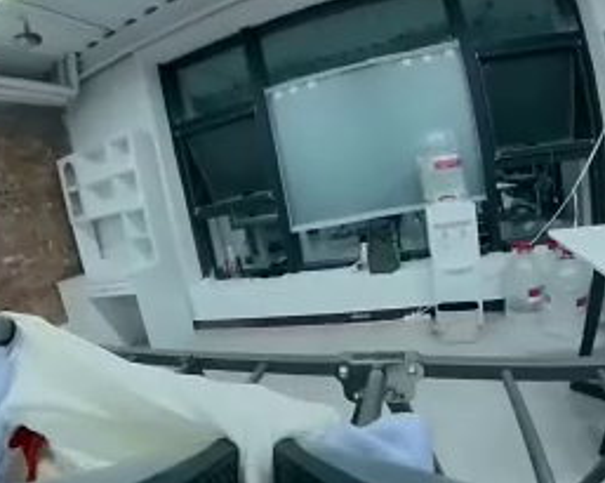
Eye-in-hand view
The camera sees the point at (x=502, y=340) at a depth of 6.6 ft.
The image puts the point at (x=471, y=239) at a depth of 7.0 ft.
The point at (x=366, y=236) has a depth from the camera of 9.7 ft.
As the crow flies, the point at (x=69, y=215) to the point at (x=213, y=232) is 4.7 ft.
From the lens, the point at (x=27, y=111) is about 9.0 ft away.
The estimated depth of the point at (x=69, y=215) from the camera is 9.9 ft.
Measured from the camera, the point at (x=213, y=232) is 11.3 ft away.
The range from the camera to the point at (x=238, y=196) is 10.6 ft.
